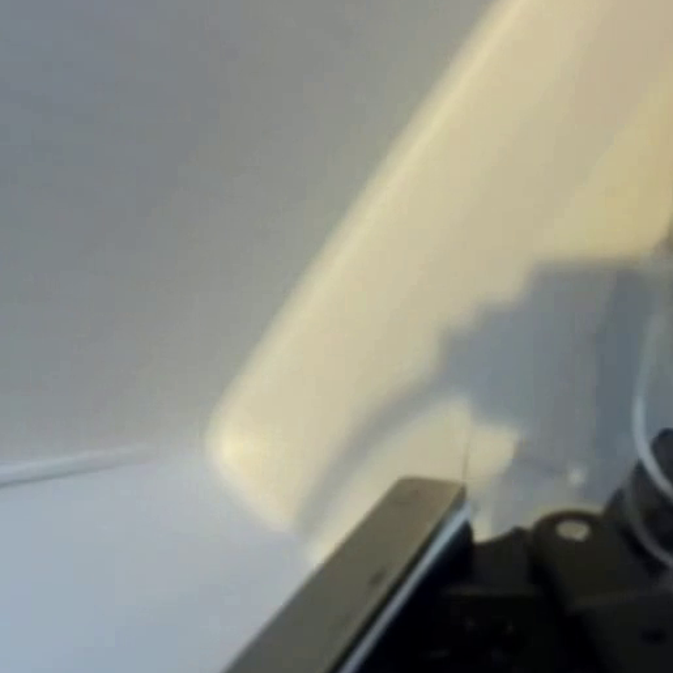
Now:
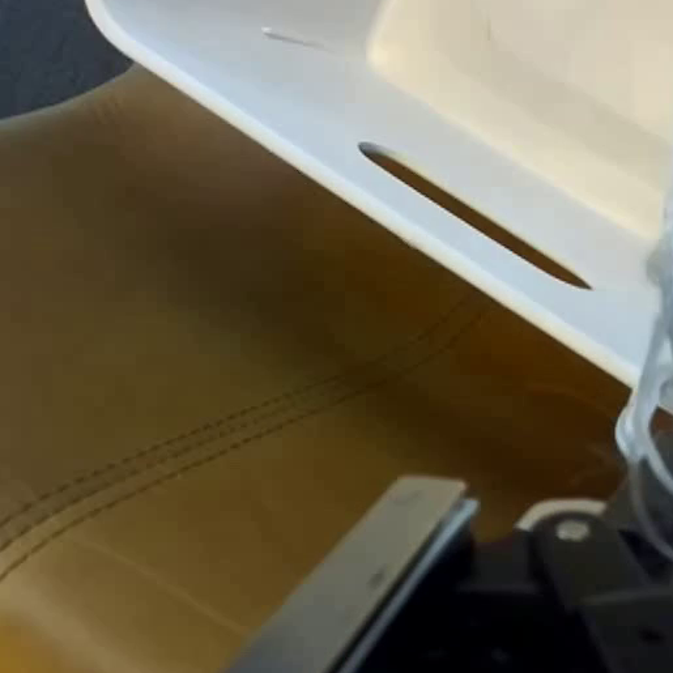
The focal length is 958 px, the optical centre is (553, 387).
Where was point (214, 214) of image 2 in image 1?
out of view
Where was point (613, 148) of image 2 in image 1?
out of view
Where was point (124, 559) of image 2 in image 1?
out of view
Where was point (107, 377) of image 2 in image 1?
out of view
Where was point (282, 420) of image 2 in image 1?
out of view
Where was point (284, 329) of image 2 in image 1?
out of view
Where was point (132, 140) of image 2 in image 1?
out of view
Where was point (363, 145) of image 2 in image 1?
out of view
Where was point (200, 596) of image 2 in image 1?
out of view
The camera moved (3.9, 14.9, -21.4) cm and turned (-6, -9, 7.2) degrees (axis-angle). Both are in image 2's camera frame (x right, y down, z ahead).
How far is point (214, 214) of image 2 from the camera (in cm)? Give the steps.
In image 1: out of view, so can't triangulate
Depth by eye ~ 39.3 cm
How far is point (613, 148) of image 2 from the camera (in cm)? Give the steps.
In image 1: out of view, so can't triangulate
Depth by eye ~ 41.8 cm
